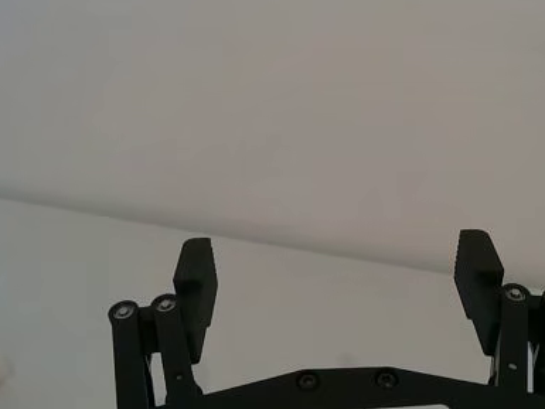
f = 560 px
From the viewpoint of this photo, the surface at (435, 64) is 33.2 centimeters away.
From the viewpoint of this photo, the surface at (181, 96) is 39.6 centimeters away.
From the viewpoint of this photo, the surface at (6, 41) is 42.3 centimeters away.
